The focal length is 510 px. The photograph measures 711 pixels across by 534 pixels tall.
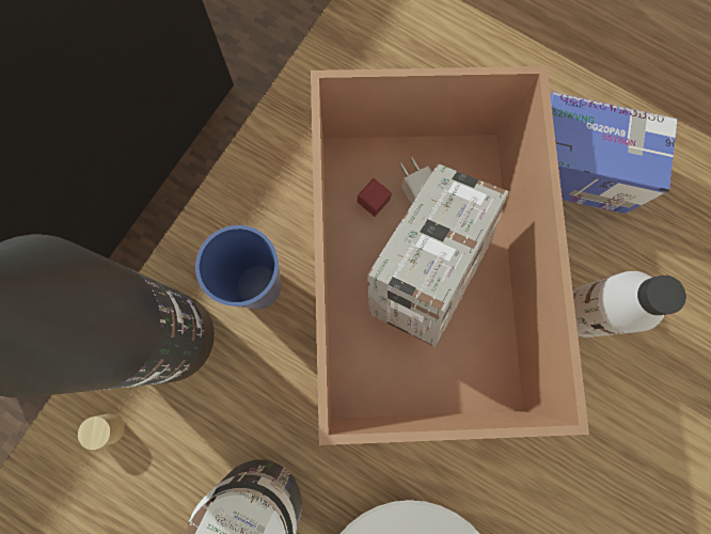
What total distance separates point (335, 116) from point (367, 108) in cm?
3.4

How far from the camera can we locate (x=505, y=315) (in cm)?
51.3

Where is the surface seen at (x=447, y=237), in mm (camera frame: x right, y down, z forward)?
(74, -24, 412)

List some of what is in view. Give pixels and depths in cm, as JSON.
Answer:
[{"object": "bottle", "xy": [626, 303], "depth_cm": 41.3}, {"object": "cube", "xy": [374, 197], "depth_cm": 50.6}, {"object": "box", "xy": [611, 153], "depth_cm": 47.2}, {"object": "cylinder", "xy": [100, 430], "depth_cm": 45.2}]

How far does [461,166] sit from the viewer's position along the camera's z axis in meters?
0.54

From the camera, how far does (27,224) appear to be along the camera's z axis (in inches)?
33.15

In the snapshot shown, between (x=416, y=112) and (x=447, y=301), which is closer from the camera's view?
(x=447, y=301)

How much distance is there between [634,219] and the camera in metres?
0.54

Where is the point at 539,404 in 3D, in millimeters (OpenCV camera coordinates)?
(163, 122, 454)

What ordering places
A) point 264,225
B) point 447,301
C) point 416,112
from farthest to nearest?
point 264,225, point 416,112, point 447,301

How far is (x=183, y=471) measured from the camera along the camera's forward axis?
0.48 meters

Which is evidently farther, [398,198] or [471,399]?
[398,198]

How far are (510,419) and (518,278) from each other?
5.40 inches

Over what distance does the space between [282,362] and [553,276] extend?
26.2cm

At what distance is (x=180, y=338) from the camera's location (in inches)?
15.63

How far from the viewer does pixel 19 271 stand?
0.780 feet

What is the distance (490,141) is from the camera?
547 millimetres

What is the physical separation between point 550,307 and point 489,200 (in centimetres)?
10.2
